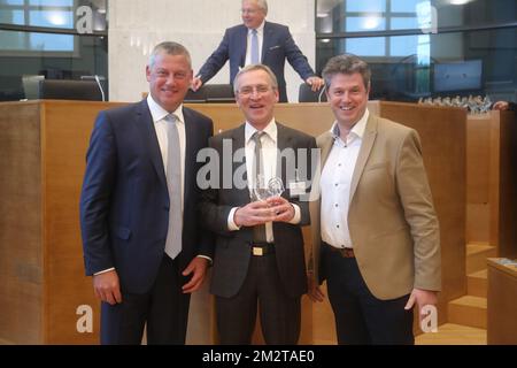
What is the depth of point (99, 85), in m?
4.652
